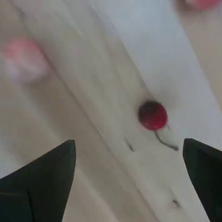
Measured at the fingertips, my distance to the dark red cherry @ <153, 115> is 5.0 centimetres.
